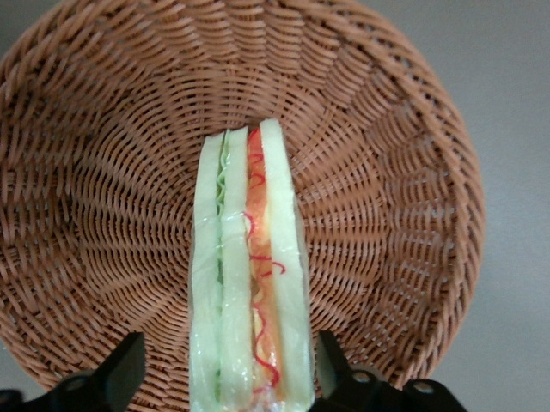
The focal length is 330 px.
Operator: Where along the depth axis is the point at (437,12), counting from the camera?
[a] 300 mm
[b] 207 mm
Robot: [b] 207 mm
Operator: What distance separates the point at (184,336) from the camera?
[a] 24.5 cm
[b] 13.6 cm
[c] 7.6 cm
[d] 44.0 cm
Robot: [a] 24.5 cm
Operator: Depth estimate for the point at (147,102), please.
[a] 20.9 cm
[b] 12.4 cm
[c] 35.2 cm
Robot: [a] 20.9 cm
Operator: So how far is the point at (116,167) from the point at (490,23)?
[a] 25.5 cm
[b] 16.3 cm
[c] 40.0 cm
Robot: [a] 25.5 cm
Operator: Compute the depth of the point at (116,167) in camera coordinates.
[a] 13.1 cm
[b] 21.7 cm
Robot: [b] 21.7 cm
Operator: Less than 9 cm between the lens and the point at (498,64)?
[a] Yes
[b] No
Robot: [b] No
